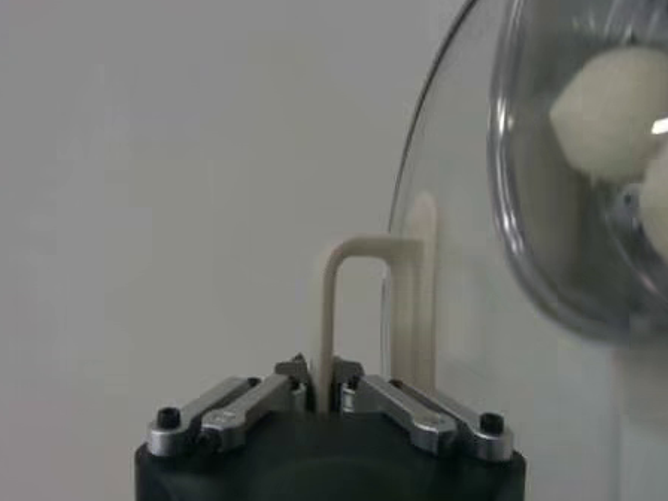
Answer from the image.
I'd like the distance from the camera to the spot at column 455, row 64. 541 millimetres.
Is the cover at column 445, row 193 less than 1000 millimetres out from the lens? Yes.
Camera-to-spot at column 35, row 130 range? 533 millimetres.
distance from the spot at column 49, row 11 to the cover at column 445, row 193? 498 millimetres.
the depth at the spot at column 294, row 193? 539 millimetres.
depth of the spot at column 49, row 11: 536 millimetres.
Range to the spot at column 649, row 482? 484 millimetres.
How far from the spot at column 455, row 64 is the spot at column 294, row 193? 224 millimetres.
